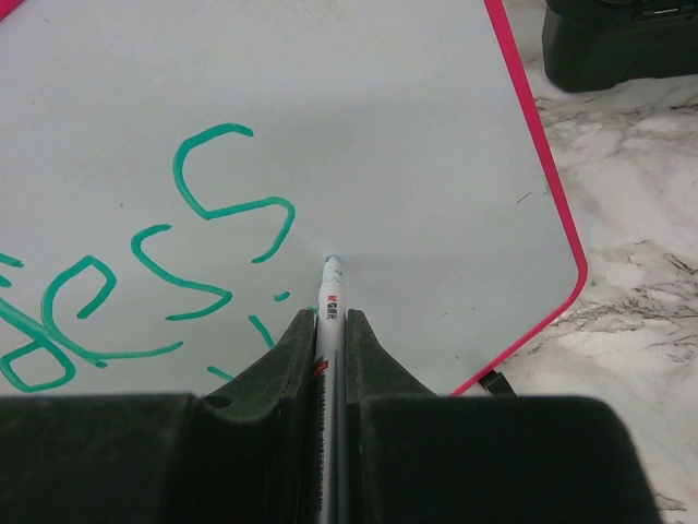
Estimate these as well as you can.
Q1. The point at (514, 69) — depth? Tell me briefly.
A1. Maybe 168 millimetres.

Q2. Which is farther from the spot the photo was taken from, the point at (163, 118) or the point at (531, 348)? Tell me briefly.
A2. The point at (531, 348) is the more distant one.

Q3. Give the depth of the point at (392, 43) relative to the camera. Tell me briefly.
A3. The depth is 146 millimetres.

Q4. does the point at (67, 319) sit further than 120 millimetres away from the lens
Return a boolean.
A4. true

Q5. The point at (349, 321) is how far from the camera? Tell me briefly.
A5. Maybe 130 millimetres.

